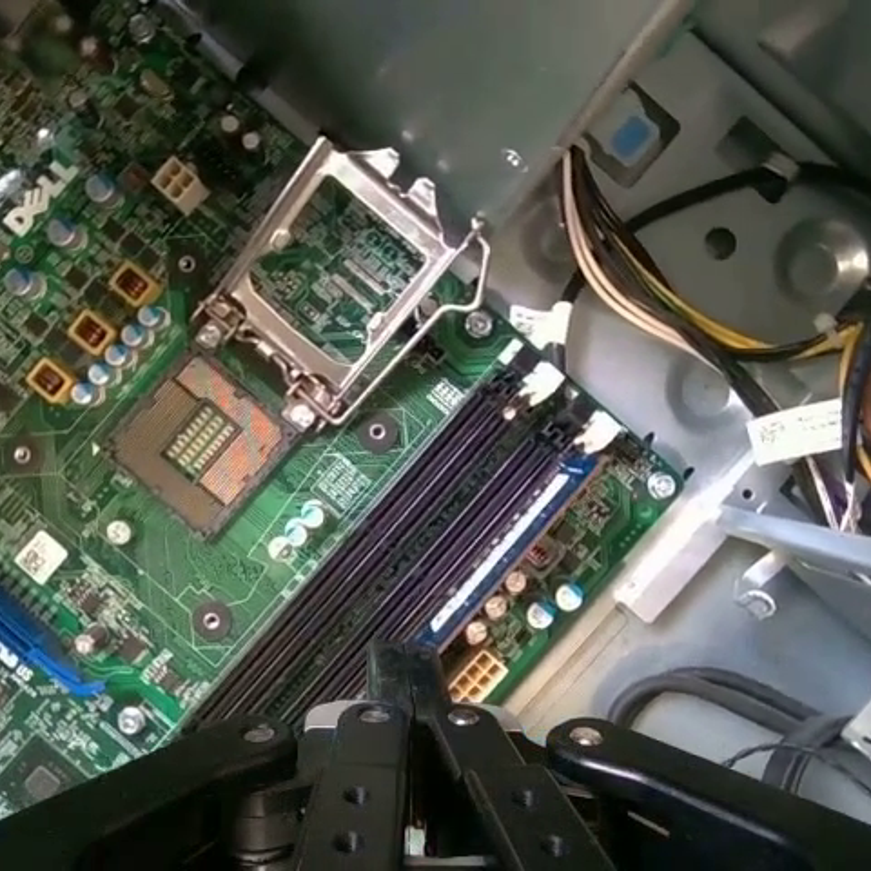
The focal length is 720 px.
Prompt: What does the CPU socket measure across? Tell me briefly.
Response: 0.041 m

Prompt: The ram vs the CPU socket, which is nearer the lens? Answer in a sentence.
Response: The ram is the nearer one.

